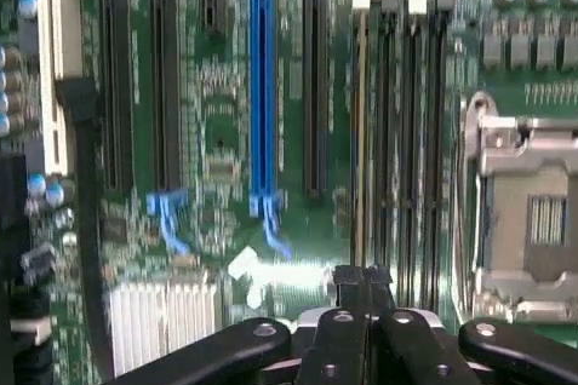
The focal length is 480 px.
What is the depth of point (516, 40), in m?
0.187
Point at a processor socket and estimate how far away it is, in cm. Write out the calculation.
Position in the image: (551, 188)
Endpoints: (544, 323), (550, 118)
Span in the image = sqrt((550 - 544)^2 + (323 - 118)^2) = 205 px
True span: about 8.5 cm
Depth = focal length * true span / span in the image = 480 * 8.5 / 205 = 19.9 cm
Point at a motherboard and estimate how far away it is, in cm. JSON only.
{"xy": [377, 61], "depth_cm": 19.3}
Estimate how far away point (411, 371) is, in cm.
8.6
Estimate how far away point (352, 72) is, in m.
0.194
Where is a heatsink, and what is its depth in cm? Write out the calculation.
Position in the image: (159, 317)
Endpoints: (112, 330), (218, 321)
Span in the image = sqrt((218 - 112)^2 + (330 - 321)^2) = 106 px
True span: about 4.5 cm
Depth = focal length * true span / span in the image = 480 * 4.5 / 106 = 20.4 cm
